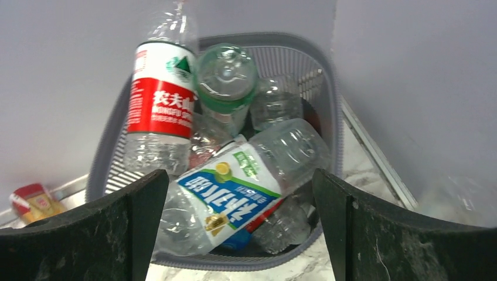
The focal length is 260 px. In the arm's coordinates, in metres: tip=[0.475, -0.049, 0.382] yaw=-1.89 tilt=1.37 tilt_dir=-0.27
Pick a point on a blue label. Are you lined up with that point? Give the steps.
Blue label: at (237, 198)
Where the gripper would land, going straight down: (261, 202)
Offset right in the picture ≈ -0.018 m
Offset up in the picture ≈ 0.001 m
Picture right, in the arm's axes = (cos(yaw), sin(yaw)) = (cos(-1.89), sin(-1.89)) = (-0.314, -0.949)
Picture up, in the arm's axes = (-sin(yaw), cos(yaw)) = (0.949, -0.314)
Move = offset right × picture right + offset up × picture up = -0.018 × (-0.314, -0.949) + 0.001 × (0.949, -0.314) = (0.007, 0.017) m
Goal = tip + move = (0.475, -0.049) + (0.007, 0.017) = (0.482, -0.032) m
Length of the move = √(0.007² + 0.017²) = 0.018 m
Lined up (within 0.02 m)? 0.018 < 0.02, so yes
